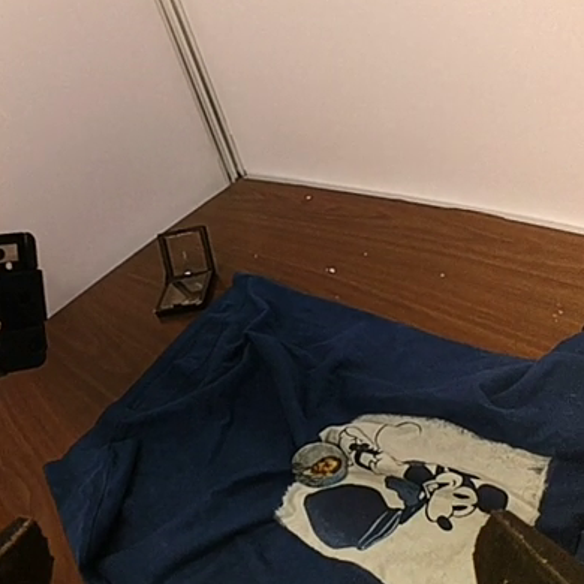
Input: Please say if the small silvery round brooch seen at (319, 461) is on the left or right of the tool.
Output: right
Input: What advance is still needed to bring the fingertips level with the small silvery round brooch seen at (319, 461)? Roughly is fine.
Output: about 22 centimetres
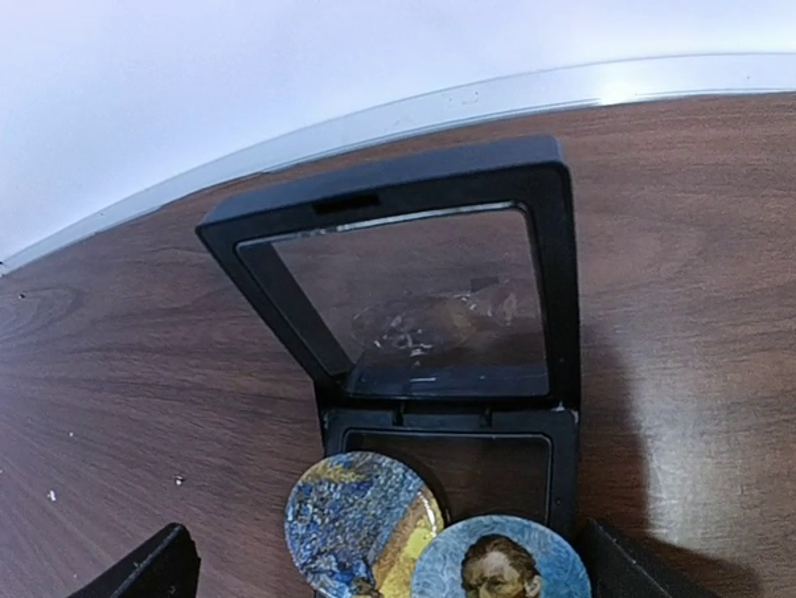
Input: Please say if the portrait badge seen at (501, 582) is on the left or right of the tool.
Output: right
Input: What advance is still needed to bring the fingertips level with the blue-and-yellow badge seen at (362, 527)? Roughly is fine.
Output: about 1 centimetre
